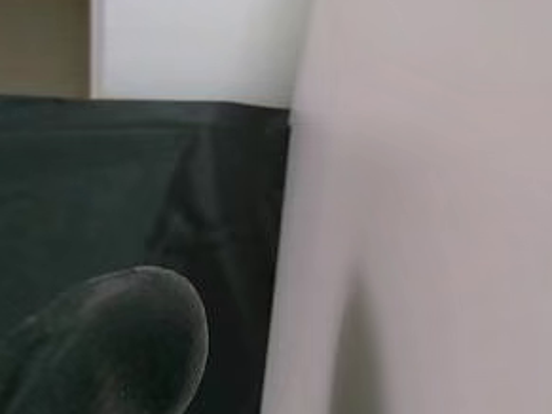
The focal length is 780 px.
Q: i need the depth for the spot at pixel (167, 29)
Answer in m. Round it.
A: 0.54m
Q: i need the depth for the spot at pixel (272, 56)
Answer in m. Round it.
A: 0.56m
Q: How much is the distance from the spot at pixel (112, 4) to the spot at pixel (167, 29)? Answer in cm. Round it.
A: 4cm
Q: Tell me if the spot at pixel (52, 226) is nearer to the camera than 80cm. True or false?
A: true
